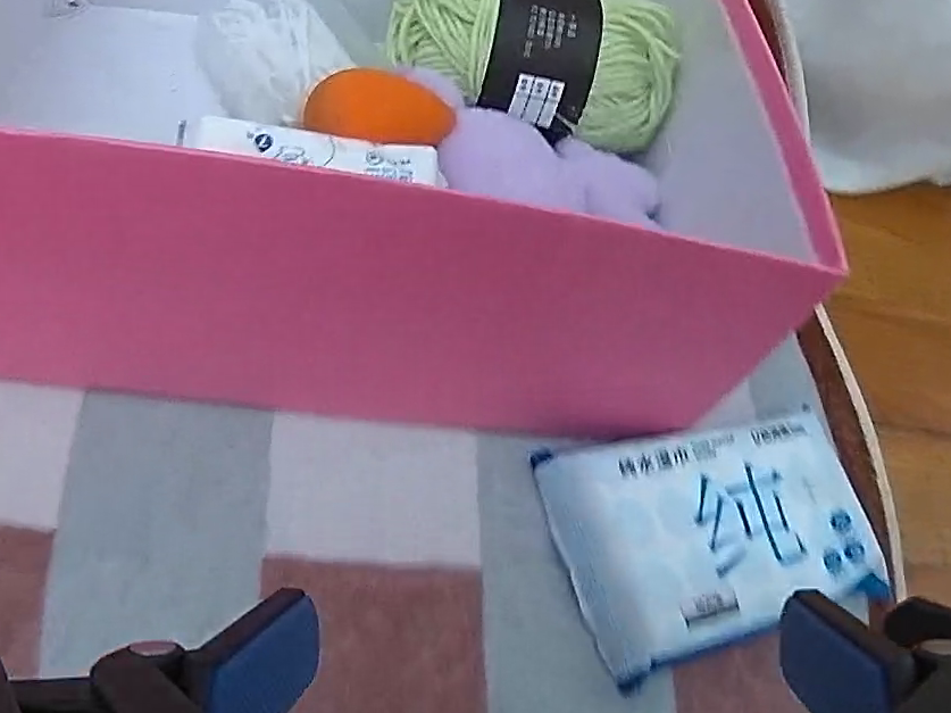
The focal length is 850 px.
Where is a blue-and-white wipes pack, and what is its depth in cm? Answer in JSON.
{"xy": [702, 544], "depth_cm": 27.7}
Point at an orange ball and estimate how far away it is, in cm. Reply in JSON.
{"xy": [375, 105], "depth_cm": 27.4}
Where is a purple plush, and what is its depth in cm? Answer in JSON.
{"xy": [534, 168], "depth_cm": 30.4}
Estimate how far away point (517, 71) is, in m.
0.308
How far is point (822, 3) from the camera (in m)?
0.361
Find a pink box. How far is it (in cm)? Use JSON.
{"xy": [307, 292], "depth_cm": 21.2}
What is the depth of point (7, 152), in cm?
15.5
